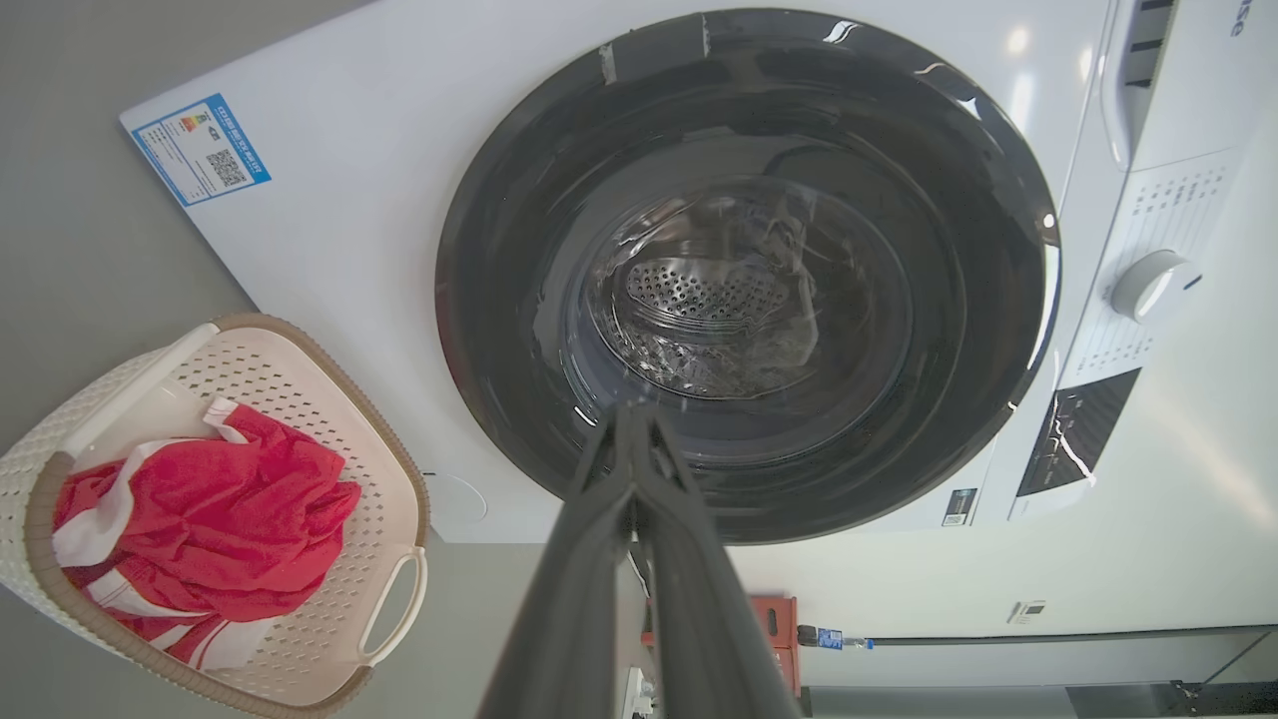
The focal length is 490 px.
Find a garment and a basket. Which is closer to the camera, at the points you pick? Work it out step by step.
Garment: at (197, 525), depth ~ 36.8 cm
Basket: at (246, 358), depth ~ 40.9 cm
Comparison: 36.8 < 40.9
Answer: garment
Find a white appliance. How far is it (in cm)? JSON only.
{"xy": [356, 111], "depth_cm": 35.9}
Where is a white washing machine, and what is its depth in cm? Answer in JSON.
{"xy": [819, 221], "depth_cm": 37.1}
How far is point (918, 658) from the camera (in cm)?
157.0
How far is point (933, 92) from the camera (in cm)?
27.2
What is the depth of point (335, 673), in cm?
40.2
